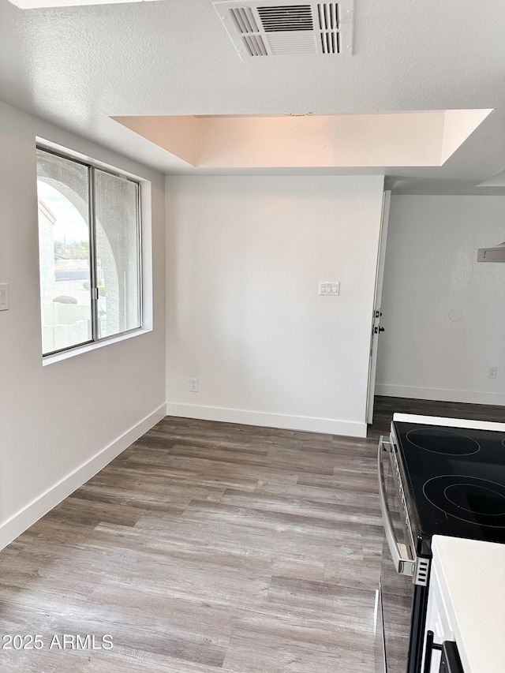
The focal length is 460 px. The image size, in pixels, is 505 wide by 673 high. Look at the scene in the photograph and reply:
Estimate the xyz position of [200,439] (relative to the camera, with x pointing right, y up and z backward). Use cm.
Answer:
(-44, -87, -391)

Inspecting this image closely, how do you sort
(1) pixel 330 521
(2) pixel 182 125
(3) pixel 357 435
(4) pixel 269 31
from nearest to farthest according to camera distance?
(4) pixel 269 31
(1) pixel 330 521
(2) pixel 182 125
(3) pixel 357 435

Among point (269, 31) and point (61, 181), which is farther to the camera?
point (61, 181)

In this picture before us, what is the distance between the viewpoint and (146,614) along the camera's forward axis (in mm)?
2008

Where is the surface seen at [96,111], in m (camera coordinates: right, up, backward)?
(-0.79, 1.14, -2.34)

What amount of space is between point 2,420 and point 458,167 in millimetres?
3363

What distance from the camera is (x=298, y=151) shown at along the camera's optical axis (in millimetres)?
3512

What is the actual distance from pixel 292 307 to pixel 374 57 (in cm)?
249

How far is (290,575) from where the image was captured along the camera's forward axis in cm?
229

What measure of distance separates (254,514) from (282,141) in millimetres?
2674

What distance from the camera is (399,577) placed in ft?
4.23

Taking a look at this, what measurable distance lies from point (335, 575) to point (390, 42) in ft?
7.49

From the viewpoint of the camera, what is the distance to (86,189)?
3.07 metres

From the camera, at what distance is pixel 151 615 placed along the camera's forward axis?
2.00 metres

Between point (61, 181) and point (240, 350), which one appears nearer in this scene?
point (61, 181)

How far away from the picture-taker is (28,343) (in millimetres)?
2490

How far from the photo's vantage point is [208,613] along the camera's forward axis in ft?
6.64

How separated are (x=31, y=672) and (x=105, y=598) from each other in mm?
406

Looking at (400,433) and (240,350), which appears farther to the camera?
(240,350)

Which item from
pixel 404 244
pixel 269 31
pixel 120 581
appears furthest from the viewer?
pixel 404 244

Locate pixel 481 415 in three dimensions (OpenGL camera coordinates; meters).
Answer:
(2.32, -0.80, -4.69)

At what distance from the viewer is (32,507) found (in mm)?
2592

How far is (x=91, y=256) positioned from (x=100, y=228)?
25 centimetres
